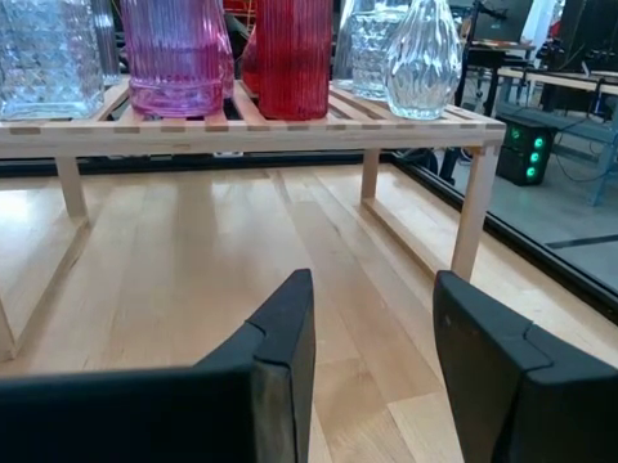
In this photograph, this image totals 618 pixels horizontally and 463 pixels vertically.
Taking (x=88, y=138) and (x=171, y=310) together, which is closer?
(x=88, y=138)

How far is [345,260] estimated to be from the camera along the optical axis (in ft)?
1.445

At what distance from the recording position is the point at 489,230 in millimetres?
531

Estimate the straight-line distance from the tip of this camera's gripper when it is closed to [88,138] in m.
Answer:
0.224

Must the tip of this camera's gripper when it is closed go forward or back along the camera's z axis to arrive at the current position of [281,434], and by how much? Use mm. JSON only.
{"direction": "back", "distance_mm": 50}

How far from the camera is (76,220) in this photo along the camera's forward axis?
50.3 cm

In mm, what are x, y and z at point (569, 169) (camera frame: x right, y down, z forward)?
(2427, -580, 3707)

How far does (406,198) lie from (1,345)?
0.502 meters

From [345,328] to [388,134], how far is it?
0.519 feet

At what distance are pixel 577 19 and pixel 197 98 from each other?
4.612 metres

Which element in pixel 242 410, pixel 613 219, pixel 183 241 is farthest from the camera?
pixel 613 219

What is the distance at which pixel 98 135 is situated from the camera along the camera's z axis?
258 mm

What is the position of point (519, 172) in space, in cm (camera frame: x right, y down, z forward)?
(185.4, -51.5, 354.1)

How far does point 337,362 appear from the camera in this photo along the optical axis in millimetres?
307

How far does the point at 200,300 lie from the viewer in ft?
1.214

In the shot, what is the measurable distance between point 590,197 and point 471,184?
145.30 inches

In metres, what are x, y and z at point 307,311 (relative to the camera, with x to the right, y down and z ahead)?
(0.000, 0.016, 0.081)

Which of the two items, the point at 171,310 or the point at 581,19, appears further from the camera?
the point at 581,19

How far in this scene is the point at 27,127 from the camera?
0.818 ft

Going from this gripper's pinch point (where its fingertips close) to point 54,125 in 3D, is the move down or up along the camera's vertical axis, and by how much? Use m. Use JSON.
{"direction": "up", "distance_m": 0.081}

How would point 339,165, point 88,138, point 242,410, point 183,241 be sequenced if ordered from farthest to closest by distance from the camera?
1. point 339,165
2. point 183,241
3. point 88,138
4. point 242,410

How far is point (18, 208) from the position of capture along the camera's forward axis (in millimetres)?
529

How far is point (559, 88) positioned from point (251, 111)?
4156 mm

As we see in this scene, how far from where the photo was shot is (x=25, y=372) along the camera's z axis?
29.6 centimetres

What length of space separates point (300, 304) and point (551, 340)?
1.78 inches

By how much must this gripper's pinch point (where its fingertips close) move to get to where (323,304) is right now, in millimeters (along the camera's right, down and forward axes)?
(-3, 47, 266)

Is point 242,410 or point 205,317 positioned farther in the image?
point 205,317
